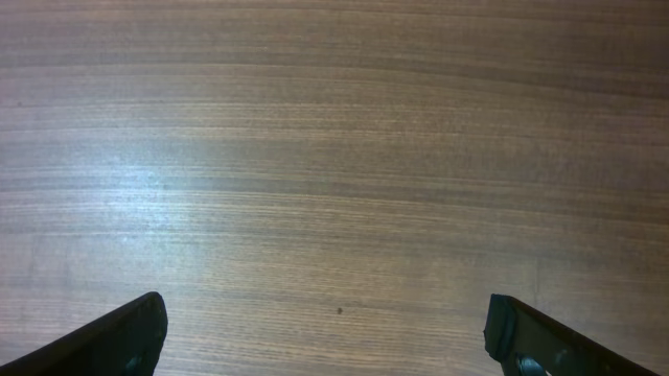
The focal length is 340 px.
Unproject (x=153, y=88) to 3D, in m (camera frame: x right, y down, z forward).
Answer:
(-0.188, -0.105, 0.356)

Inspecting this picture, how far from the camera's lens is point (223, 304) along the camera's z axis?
31.6cm

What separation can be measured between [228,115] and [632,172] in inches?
15.38

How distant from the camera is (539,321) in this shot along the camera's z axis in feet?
0.25

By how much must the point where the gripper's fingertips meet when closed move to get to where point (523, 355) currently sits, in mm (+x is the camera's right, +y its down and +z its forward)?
(47, 6, -13)

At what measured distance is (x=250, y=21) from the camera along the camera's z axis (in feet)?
1.18

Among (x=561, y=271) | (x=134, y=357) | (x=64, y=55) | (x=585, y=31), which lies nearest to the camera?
(x=134, y=357)

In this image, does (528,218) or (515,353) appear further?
(528,218)

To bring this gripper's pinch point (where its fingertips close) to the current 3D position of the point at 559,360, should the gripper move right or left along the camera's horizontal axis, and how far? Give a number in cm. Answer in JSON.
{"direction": "right", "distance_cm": 4.7}

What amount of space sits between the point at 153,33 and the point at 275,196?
0.749 ft

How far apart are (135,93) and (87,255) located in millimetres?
172

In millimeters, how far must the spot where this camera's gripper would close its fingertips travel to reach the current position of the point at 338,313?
228

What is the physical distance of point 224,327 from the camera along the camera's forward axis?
312 millimetres

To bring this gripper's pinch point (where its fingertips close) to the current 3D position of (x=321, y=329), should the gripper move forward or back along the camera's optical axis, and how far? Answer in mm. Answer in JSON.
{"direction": "forward", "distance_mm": 212}

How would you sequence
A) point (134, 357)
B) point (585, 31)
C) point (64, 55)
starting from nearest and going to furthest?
point (134, 357) → point (585, 31) → point (64, 55)

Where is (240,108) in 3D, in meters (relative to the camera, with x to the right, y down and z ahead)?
(-0.092, -0.081, 0.346)

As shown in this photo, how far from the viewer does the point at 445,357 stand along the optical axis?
29.6cm

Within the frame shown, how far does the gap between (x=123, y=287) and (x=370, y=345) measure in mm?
240

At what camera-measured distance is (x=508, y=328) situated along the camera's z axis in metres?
0.09

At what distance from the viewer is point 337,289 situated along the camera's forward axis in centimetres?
31.1

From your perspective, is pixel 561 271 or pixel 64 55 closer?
pixel 561 271

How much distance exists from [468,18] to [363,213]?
229mm

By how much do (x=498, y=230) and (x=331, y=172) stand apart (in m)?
0.16

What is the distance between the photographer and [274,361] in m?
0.30

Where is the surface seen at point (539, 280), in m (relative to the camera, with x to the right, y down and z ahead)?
(0.187, 0.084, 0.301)

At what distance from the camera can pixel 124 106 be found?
0.35m

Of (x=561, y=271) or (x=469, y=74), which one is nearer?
(x=561, y=271)
